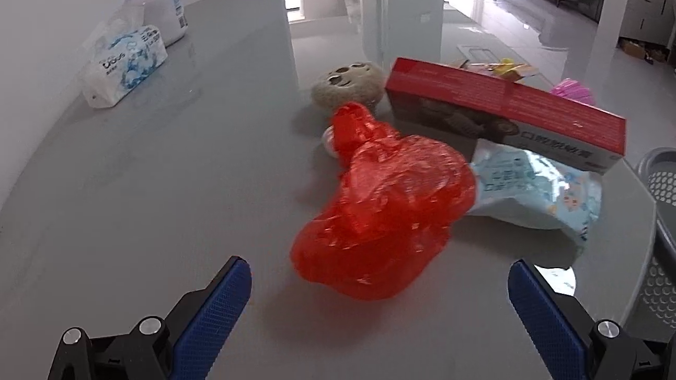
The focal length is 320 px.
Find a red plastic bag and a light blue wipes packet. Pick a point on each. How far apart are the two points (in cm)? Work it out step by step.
Red plastic bag: at (399, 198), depth ~ 14.6 cm
Light blue wipes packet: at (526, 189), depth ~ 19.2 cm
Difference across the image ~ 8.6 cm
Depth difference = 19.2 - 14.6 = 4.6 cm
Distance = sqrt(difference across the image**2 + depth difference**2) = sqrt(8.6**2 + 4.6**2) = 9.8 cm
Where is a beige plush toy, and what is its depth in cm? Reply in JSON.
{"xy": [358, 83], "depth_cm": 28.2}
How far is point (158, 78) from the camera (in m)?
0.430
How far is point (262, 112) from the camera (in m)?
0.330
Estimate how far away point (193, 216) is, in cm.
22.7
